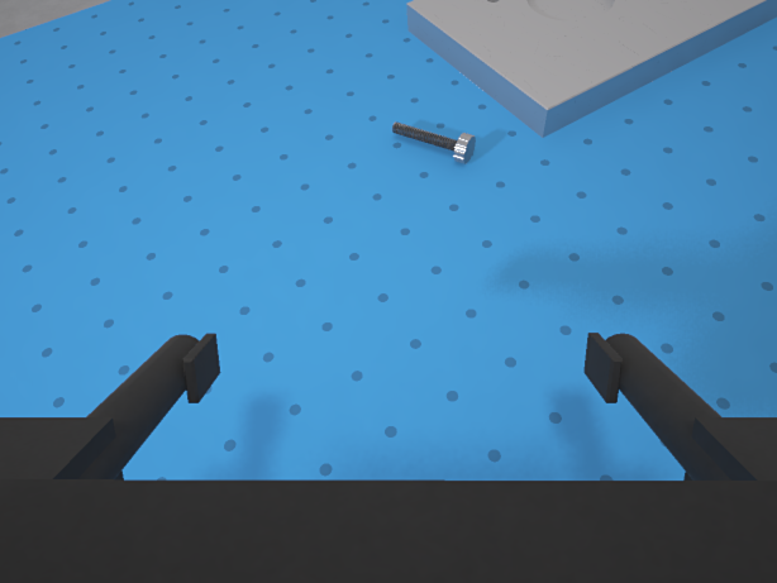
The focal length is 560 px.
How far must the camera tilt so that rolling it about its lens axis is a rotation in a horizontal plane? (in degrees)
~36°

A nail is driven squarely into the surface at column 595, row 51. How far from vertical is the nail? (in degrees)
~0°

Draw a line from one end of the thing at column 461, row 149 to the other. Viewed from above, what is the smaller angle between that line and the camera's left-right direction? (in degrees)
~30°

